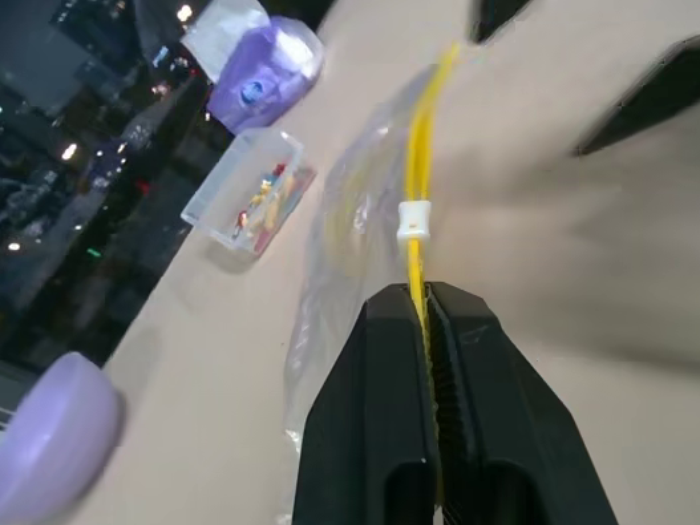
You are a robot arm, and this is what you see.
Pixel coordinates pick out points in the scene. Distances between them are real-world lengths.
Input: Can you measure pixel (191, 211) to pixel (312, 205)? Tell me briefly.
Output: Roughly 15.8 centimetres in a straight line.
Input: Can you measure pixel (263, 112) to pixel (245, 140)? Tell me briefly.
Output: Roughly 8.8 centimetres in a straight line.
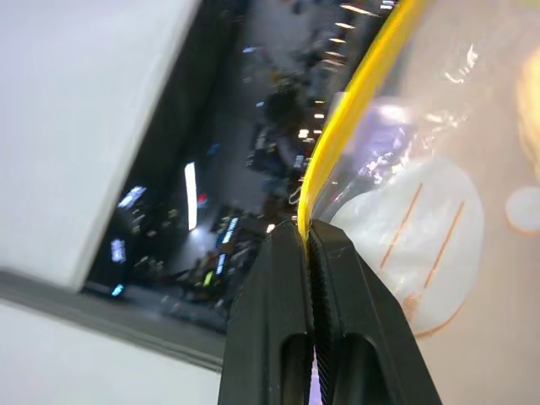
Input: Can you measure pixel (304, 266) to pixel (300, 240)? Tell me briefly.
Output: Roughly 0.8 centimetres in a straight line.
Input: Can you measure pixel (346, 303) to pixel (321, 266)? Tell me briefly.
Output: Roughly 1.1 centimetres in a straight line.
